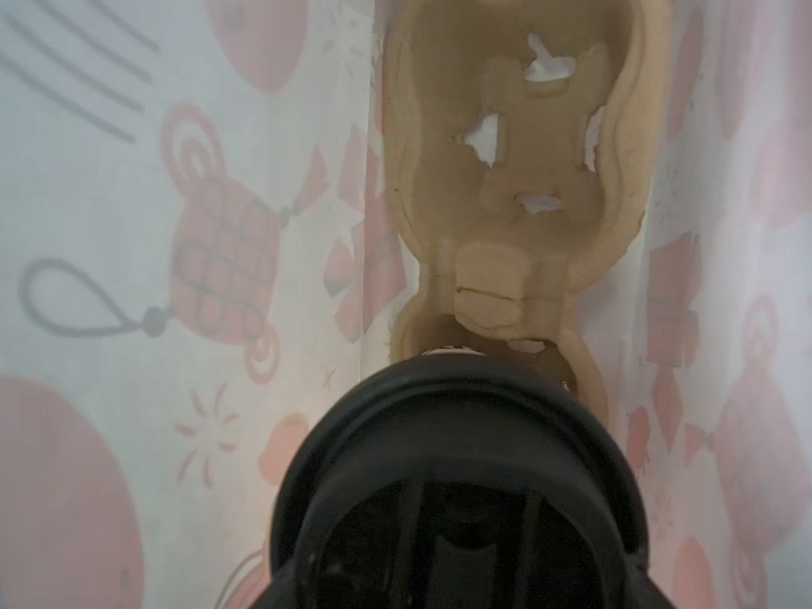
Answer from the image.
The coffee is the goal; which way does the brown carrier move relative to the camera: farther or closer? closer
To bring the brown carrier over to the coffee, does the robot need to move it down or up in the image? down
Are the parallel jaws to the left of the brown carrier? Reply YES or NO. YES
